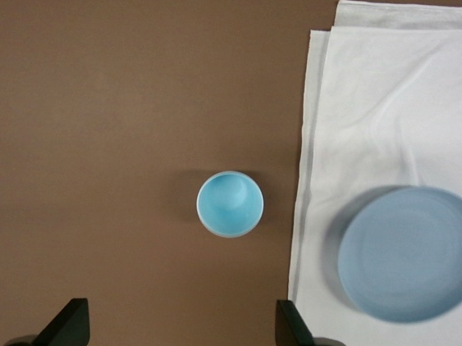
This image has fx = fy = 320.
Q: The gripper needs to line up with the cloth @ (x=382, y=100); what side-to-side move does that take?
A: 24.4 cm right
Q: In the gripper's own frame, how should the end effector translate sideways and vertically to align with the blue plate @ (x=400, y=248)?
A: 28.8 cm right, then 3.2 cm down
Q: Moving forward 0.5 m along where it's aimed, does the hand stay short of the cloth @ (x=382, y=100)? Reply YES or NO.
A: NO
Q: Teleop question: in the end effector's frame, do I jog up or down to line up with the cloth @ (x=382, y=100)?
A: up
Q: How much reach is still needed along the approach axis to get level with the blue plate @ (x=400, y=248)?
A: about 27.6 cm
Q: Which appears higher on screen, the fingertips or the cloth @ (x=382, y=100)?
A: the cloth @ (x=382, y=100)
